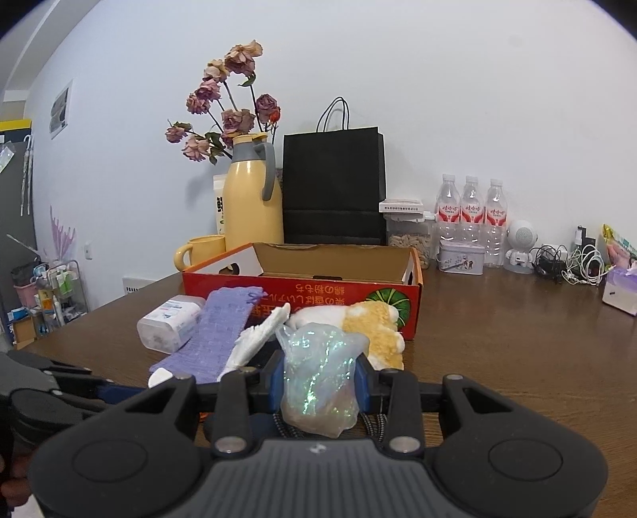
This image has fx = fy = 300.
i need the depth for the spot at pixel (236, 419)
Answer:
7 centimeters.
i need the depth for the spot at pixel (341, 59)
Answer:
66 centimeters.
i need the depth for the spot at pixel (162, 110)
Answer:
90 centimeters.
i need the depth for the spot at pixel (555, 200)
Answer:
59 centimeters.
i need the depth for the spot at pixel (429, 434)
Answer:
20 centimeters.
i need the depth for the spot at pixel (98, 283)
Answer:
137 centimeters.
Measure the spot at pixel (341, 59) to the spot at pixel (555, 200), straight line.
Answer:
71 centimeters.
